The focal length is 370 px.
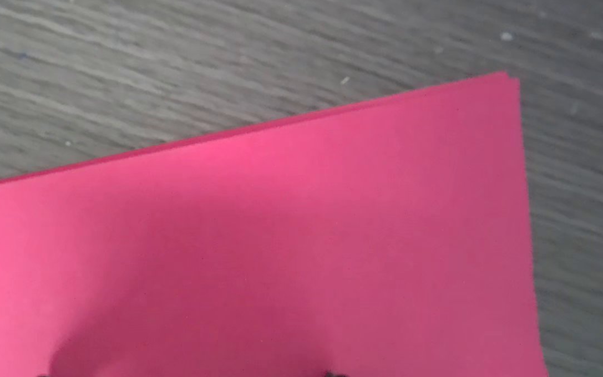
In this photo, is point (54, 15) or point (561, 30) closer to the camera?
point (54, 15)

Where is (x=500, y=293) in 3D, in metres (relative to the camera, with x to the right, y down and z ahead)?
(0.045, 0.023, 0.105)

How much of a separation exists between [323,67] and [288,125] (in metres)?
0.015

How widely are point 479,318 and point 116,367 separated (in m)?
0.088

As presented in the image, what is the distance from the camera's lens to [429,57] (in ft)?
0.324

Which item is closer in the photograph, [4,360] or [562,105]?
[4,360]

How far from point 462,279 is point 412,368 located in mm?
23

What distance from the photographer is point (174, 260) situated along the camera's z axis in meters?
0.084

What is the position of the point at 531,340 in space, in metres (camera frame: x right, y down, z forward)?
(0.053, 0.034, 0.109)

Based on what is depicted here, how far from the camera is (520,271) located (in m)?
0.107

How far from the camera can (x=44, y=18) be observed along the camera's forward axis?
7.4cm

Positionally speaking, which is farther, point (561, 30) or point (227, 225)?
point (561, 30)

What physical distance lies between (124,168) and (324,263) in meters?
0.052

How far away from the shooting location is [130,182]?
0.080 meters

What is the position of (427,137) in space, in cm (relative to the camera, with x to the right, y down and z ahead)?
(2.7, -1.1, 9.7)

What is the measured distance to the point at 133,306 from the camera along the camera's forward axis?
0.269ft

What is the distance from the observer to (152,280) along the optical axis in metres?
0.083

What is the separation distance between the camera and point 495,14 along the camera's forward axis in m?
0.102

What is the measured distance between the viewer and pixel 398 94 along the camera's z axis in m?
0.098

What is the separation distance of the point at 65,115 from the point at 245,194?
4.7cm

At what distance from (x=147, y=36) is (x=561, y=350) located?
0.414ft
